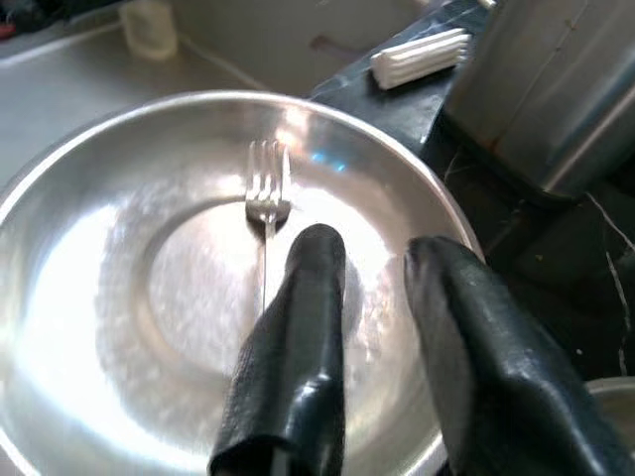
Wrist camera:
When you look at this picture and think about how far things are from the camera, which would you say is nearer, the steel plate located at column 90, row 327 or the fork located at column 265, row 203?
That's the steel plate.
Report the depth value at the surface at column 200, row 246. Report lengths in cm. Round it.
The camera is 18 cm from the surface at column 200, row 246.
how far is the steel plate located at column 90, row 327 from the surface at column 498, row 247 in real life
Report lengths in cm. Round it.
I'd say 20 cm.
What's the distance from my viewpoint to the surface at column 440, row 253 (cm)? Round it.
9 cm from the camera.
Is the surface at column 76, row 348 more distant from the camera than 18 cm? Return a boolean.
false
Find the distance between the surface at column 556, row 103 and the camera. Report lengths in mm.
Roughly 209 mm.
